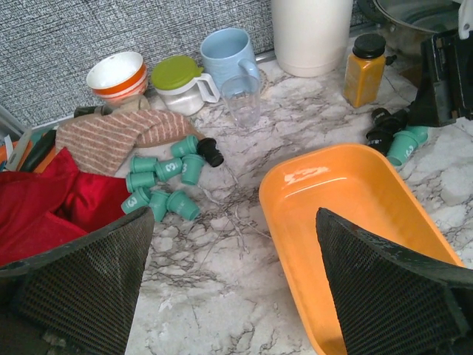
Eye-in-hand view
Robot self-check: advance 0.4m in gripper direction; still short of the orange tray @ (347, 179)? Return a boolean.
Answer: false
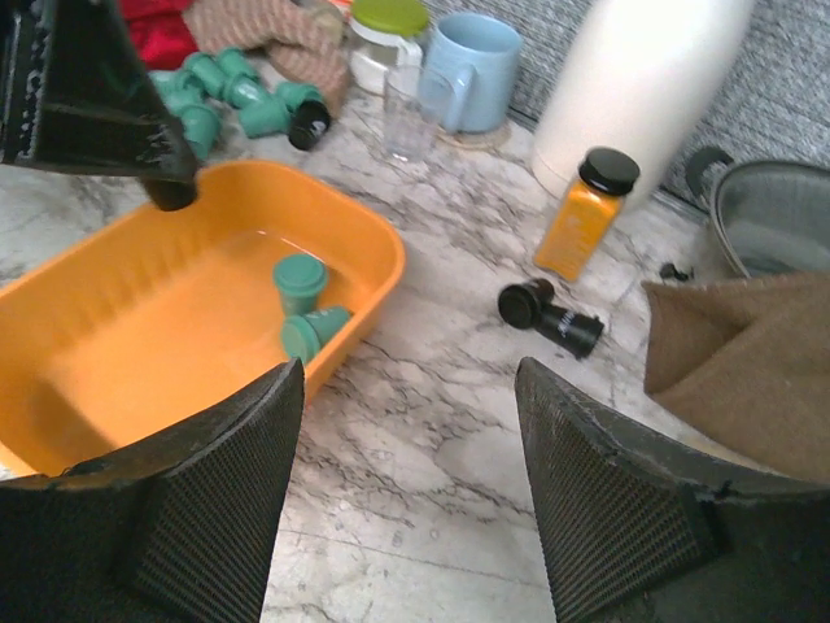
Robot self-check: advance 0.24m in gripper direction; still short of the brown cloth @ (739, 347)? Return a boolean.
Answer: false
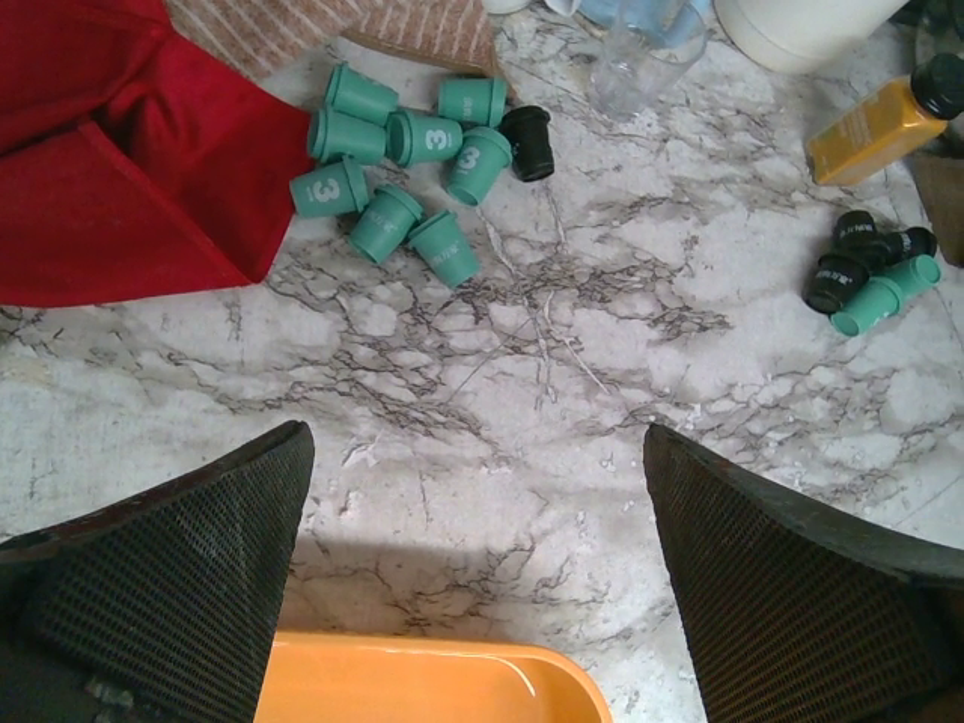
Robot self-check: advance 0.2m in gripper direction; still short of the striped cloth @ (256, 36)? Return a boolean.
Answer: true
